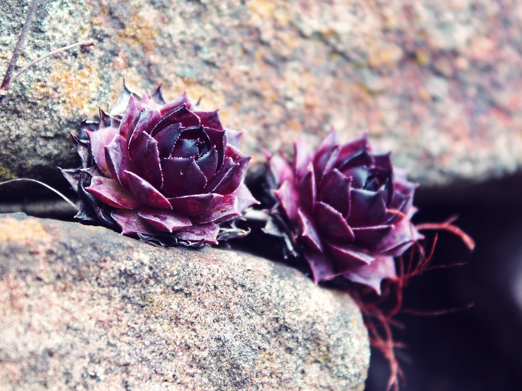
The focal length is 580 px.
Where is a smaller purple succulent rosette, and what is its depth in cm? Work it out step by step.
Pixel: (160, 172)
Endpoints: (74, 141), (256, 202)
Apparent span = sqrt((256 - 74)^2 + (202 - 141)^2) = 192 px
True span ≈ 5.2 cm
Depth = focal length * true span / apparent span = 580 * 5.2 / 192 = 15.7 cm
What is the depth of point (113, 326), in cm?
14.7
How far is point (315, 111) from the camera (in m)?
0.219
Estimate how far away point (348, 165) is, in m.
0.188
